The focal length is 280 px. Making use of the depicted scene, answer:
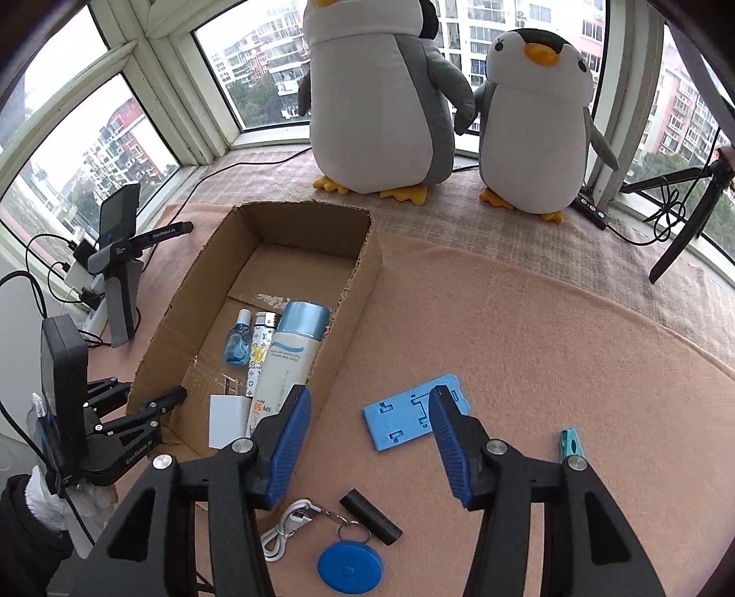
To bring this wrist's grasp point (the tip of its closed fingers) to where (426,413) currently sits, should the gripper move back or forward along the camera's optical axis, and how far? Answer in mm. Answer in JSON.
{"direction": "forward", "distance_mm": 76}

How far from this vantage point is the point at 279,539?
17.3 cm

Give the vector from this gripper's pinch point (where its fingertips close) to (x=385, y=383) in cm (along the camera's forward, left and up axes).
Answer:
(9.8, -1.2, -1.6)

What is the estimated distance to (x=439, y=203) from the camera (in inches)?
12.08

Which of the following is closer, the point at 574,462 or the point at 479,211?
the point at 574,462

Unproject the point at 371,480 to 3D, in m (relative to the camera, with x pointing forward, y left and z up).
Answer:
(0.194, -0.002, -0.125)

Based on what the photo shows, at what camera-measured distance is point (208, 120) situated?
1.336 feet

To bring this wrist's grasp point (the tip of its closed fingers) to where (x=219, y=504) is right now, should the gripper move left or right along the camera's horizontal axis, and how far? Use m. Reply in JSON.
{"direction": "left", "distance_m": 0.037}

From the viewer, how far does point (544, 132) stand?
0.184 meters

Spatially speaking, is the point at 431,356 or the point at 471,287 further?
the point at 471,287

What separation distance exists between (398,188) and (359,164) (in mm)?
57

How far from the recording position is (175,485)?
55 mm

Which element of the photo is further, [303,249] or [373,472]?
[303,249]

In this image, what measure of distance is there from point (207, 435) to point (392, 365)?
0.622 ft

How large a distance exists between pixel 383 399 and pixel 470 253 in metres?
0.164

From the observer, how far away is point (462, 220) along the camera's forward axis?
290 mm

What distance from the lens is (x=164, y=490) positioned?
5.1 centimetres

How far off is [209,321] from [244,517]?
0.905 ft

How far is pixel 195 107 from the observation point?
14.32 inches

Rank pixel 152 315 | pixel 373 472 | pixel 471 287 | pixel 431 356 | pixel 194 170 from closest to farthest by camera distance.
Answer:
1. pixel 373 472
2. pixel 431 356
3. pixel 471 287
4. pixel 152 315
5. pixel 194 170

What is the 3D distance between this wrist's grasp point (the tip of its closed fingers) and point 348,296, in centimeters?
8.5

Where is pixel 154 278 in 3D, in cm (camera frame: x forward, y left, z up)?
(35.2, 34.0, 6.4)

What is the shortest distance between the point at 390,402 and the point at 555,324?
165 mm

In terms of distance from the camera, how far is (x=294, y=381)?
0.202m

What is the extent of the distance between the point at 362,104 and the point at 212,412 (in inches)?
12.63

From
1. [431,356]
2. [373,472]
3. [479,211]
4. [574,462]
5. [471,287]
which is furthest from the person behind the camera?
[479,211]

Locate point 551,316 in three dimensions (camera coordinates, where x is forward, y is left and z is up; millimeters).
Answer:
(223, -168, 2)
